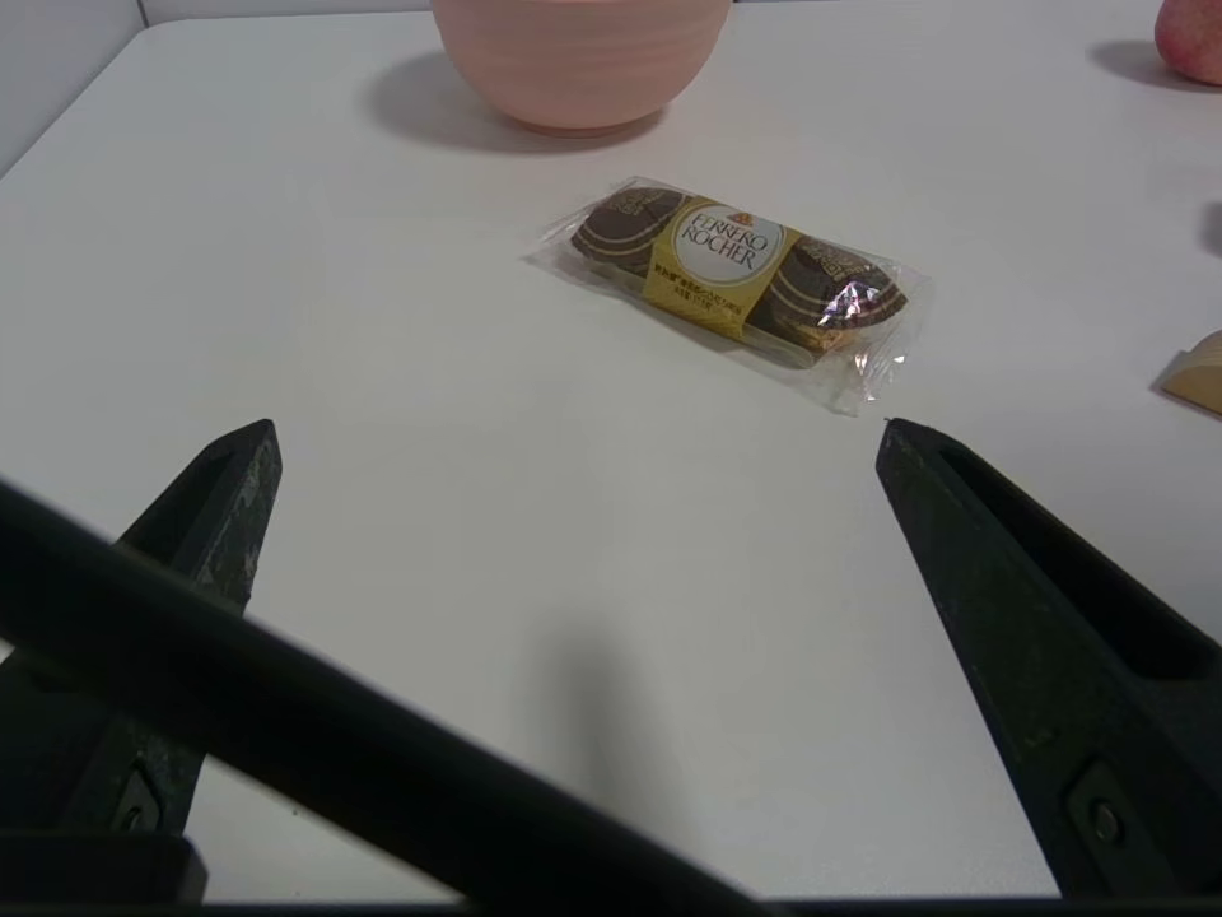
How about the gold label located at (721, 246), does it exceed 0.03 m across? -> Yes.
